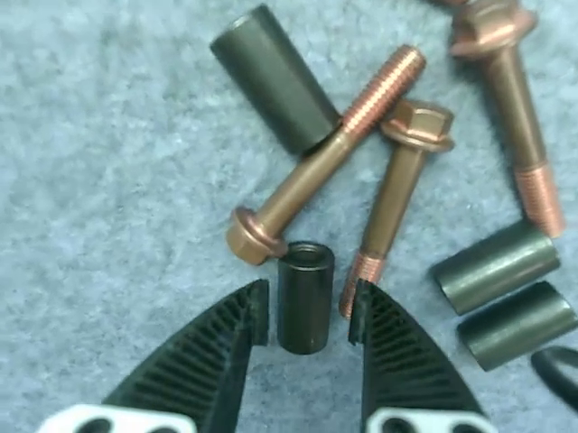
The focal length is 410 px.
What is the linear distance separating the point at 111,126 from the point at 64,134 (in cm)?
1.4

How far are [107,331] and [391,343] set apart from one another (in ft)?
0.35

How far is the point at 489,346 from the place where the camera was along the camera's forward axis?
0.14m

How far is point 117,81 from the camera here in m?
0.11

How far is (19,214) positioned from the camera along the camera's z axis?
12.9 cm

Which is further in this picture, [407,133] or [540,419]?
[540,419]

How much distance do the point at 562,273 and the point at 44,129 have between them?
170 mm

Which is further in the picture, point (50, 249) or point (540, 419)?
point (540, 419)

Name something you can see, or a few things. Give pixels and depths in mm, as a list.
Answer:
- carpet [109, 180]: 124 mm

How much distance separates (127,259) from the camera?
0.447ft

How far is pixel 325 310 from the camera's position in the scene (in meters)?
0.13

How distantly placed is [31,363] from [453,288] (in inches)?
6.17

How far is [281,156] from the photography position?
121 millimetres

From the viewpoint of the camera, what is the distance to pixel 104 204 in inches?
5.03

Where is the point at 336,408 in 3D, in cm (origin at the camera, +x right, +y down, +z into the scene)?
(1.5, 7.8, 16.7)

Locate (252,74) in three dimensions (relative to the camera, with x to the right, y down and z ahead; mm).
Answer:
(-11, -34, 98)

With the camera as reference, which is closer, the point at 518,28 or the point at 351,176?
the point at 518,28

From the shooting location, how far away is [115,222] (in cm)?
13.0
